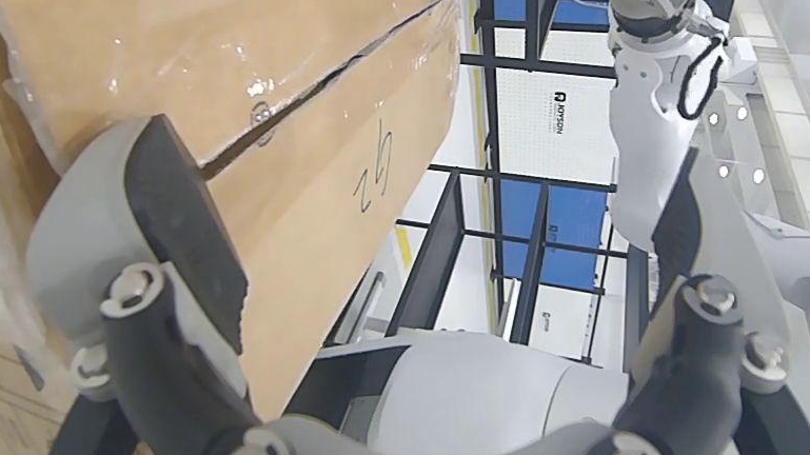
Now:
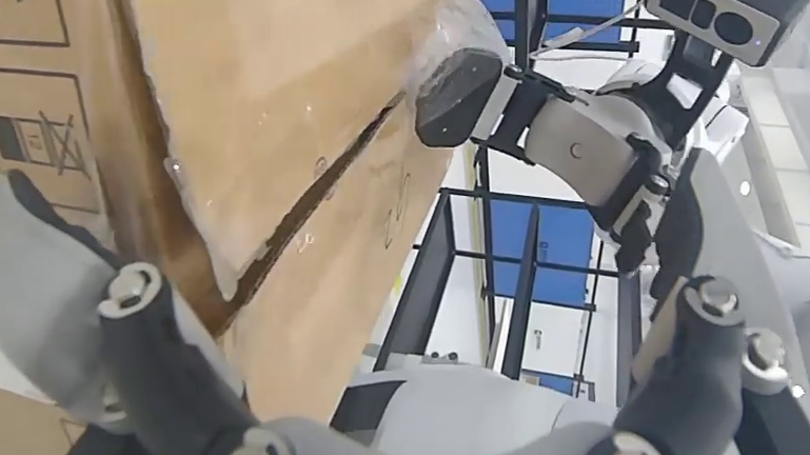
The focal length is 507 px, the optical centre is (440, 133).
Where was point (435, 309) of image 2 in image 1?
[444, 286]
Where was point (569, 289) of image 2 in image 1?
[578, 272]
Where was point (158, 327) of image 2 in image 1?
on the gripper
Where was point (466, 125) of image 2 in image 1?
moved
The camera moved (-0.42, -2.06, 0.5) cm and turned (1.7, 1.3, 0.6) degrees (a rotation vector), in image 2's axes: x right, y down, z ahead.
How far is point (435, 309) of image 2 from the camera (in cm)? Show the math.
Match in image 1: (444, 286)
Lens distortion: small
With the camera's turn undone = (444, 286) rotated by (-1.7, -1.3, -0.6) degrees = (434, 303)
Shift in y = 303 - 309 = -6 px, too small to triangulate
Estimated depth ≈ 169.8 cm
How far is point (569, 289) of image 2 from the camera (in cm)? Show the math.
Match in image 1: (578, 272)
Lens distortion: small
With the camera's turn undone = (578, 272) rotated by (-1.7, -1.3, -0.6) degrees = (568, 286)
Shift in y = 286 - 289 = -3 px, too small to triangulate
Estimated depth ≈ 381.3 cm
